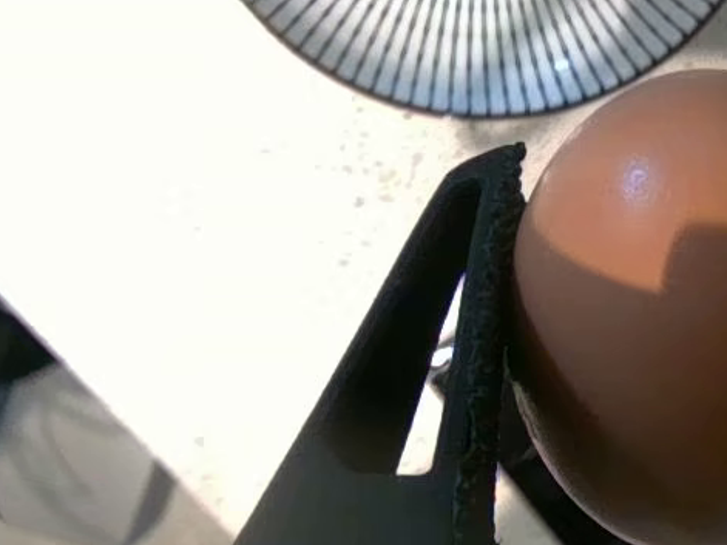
What distance is the spot at [155, 162] from the camera at, in mm? Answer in JSON.
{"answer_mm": 358}

how far is the spot at [178, 37] from the spot at [230, 324] in real life
Answer in mm. Answer in JSON.
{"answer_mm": 102}

What is the distance between the spot at [56, 68] and the spot at [252, 110], measured point to point, in mm? Answer in JSON.
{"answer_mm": 61}

Is the spot at [230, 324] less than 200 mm away from where the picture was taken? Answer in JSON.
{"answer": false}

Distance from camera to the spot at [301, 161]: does it exceed 830 mm? Answer in JSON.
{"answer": false}

Give me the range from the camera to the spot at [178, 37]. Answer in mm. Answer in JSON.
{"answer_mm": 341}

Work out how far the spot at [252, 110] is from the camera's viewpoint. Answer in mm. Answer in JSON.
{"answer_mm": 348}

